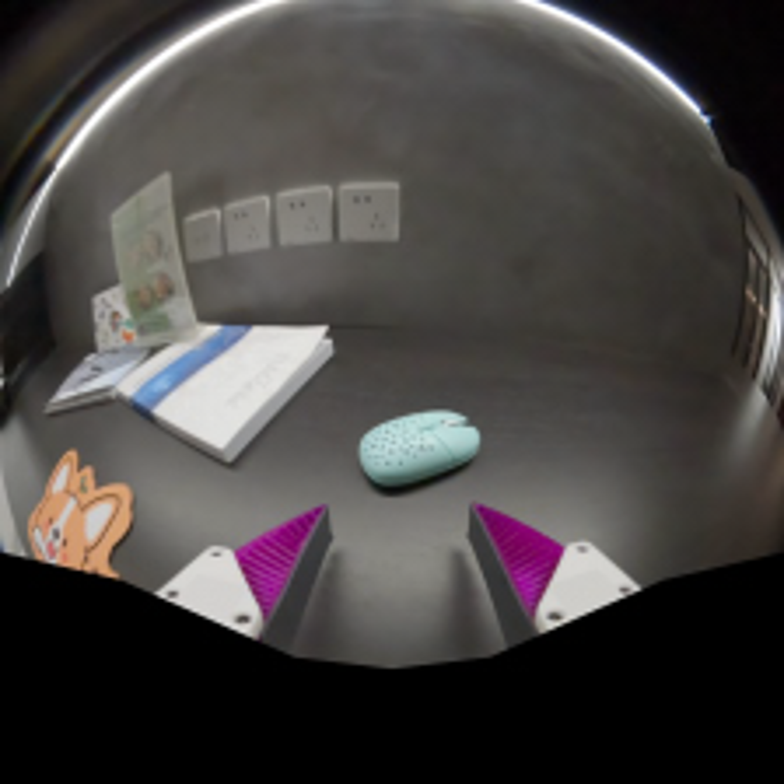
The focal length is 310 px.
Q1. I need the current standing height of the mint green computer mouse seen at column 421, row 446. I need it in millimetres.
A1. approx. 33mm

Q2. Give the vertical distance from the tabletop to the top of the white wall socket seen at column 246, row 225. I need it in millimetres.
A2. approx. 227mm

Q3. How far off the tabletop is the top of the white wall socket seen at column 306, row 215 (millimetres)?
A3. approx. 223mm

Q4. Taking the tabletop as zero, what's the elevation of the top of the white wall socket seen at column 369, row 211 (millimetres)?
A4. approx. 229mm

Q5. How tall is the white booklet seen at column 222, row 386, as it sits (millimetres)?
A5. approx. 36mm

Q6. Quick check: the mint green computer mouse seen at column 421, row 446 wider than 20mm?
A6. yes

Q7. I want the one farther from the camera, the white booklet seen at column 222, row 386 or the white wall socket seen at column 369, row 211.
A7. the white wall socket

